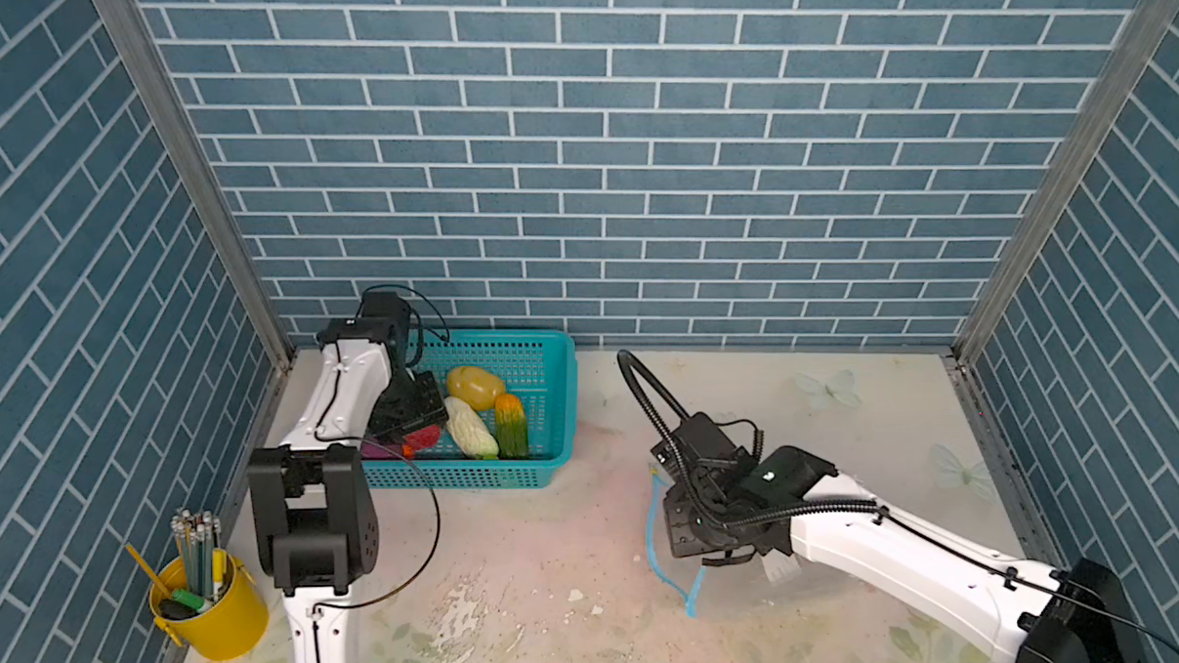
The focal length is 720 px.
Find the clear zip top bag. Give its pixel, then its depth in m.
(707, 585), 0.811 m
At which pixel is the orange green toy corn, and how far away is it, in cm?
(509, 419), 108.0 cm
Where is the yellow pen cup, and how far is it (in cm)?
(234, 626), 82.3 cm
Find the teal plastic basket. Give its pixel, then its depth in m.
(540, 367), 1.144 m
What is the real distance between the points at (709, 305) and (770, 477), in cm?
63.9
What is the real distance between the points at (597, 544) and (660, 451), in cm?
36.3
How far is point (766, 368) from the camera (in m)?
1.228
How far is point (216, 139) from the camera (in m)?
0.972
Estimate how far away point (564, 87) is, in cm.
91.8
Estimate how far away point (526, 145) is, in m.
0.977
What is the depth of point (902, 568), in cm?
51.9
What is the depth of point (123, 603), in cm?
85.2
